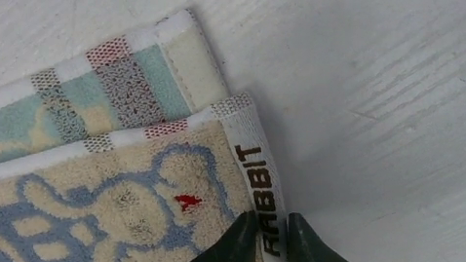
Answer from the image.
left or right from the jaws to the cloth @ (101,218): left
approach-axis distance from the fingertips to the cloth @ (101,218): 0.3 inches
